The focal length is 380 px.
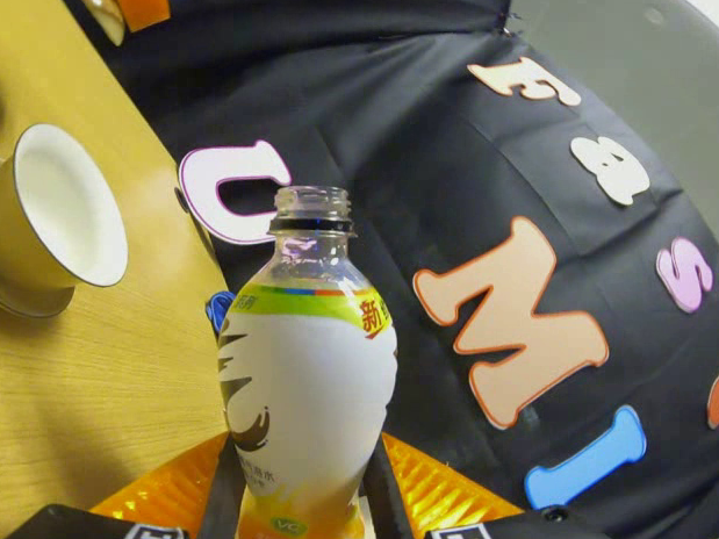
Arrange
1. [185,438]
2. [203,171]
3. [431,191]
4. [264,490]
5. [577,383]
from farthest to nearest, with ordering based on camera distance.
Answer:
[431,191] → [203,171] → [577,383] → [185,438] → [264,490]

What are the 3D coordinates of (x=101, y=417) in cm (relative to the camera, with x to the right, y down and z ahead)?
(-15.2, 10.4, 16.5)

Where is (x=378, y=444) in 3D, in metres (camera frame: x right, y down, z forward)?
(0.009, 0.078, 0.131)

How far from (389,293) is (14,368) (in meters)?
0.68

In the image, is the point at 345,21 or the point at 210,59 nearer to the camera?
the point at 210,59

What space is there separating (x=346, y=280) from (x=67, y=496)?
17.3 cm

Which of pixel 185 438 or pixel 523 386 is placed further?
pixel 523 386

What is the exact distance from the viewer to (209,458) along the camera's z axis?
111 millimetres

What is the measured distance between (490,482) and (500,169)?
2.634ft

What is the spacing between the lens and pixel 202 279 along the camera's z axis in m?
0.62

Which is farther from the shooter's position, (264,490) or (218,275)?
(218,275)

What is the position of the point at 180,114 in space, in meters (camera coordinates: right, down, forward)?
(-0.435, -0.449, 0.769)

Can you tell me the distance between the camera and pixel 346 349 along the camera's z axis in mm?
108

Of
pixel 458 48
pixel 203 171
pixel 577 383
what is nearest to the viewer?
pixel 577 383

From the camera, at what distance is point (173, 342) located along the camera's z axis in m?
0.35

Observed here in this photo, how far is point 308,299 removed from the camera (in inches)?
4.32

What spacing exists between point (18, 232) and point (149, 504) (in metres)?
0.12

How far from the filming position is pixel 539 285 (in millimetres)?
703

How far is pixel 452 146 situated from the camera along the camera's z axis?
897 mm

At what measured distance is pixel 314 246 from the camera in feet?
0.39

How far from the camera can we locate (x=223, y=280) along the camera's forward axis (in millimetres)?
776

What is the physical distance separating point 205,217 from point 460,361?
1.952 ft

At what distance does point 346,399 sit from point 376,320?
0.03m
